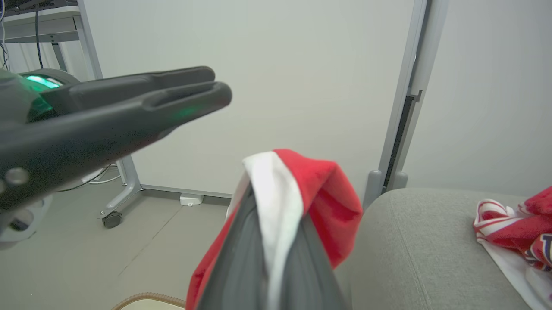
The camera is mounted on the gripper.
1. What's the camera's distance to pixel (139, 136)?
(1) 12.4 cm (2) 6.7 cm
2
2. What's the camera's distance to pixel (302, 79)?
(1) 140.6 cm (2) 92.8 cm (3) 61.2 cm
3
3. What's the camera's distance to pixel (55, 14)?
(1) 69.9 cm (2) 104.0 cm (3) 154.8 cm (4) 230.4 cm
1
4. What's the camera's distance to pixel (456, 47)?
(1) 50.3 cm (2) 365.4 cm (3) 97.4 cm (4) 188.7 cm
1
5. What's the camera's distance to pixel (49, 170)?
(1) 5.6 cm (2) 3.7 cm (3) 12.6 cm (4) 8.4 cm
1
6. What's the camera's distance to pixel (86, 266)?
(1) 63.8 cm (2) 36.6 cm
1
